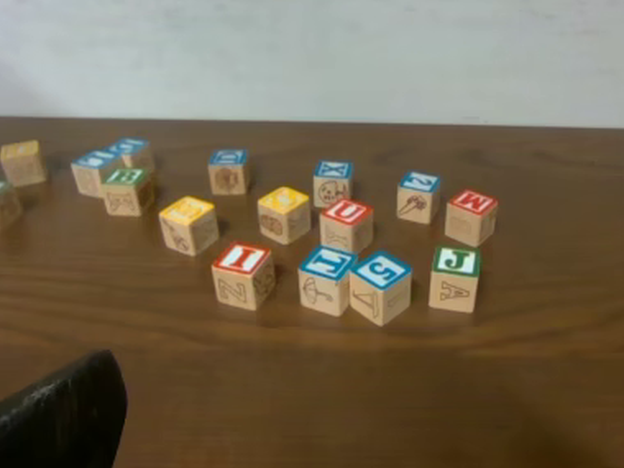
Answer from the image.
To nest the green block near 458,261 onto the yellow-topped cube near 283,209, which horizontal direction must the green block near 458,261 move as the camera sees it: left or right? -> Left.
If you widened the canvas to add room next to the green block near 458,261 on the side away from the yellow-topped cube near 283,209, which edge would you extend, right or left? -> Right.
